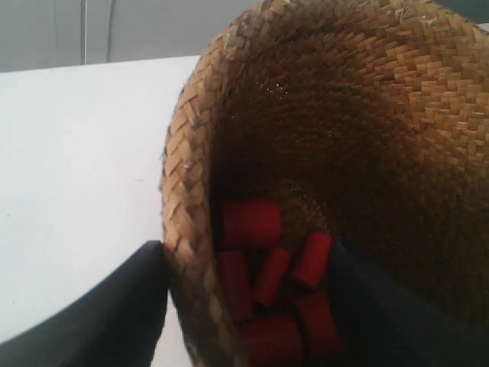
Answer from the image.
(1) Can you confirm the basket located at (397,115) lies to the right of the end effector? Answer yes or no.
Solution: yes
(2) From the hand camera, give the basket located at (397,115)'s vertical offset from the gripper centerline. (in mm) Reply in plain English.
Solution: In the gripper frame, the vertical correction needed to align with the basket located at (397,115) is 9 millimetres up.
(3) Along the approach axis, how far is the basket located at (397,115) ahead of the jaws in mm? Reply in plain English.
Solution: The forward distance from the fingertips along the gripper's pointing direction to the basket located at (397,115) is 177 millimetres.
